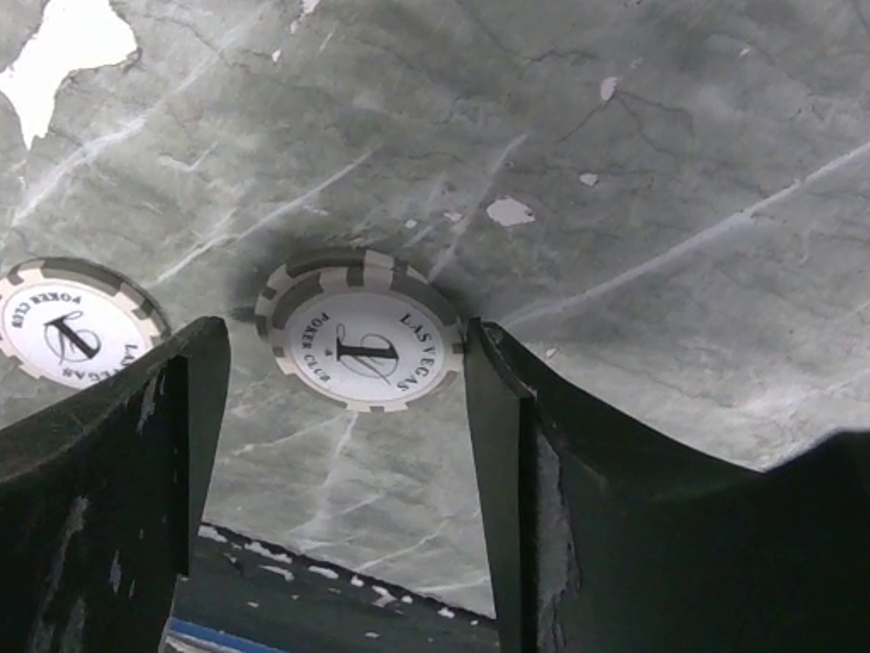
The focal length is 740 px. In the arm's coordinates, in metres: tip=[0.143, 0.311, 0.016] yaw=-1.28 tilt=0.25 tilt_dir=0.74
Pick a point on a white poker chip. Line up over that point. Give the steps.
White poker chip: at (79, 322)
Where the gripper would land: (347, 329)
Offset right in the image ≈ -0.059 m
Offset up in the image ≈ -0.005 m
Image right, in the arm's axes = (cos(yaw), sin(yaw)) = (cos(-1.28), sin(-1.28)) = (0.287, -0.958)
Image up, in the arm's axes = (-sin(yaw), cos(yaw)) = (0.958, 0.287)
Move = offset right × image right + offset up × image up = -0.059 × (0.287, -0.958) + (-0.005) × (0.958, 0.287) = (-0.022, 0.055) m
Goal = tip + move = (0.143, 0.311) + (-0.022, 0.055) = (0.121, 0.366) m
Distance to move = √((-0.022)² + 0.055²) = 0.059 m
Lined up before moving (within 0.02 m)? 0.059 ≥ 0.02, so no
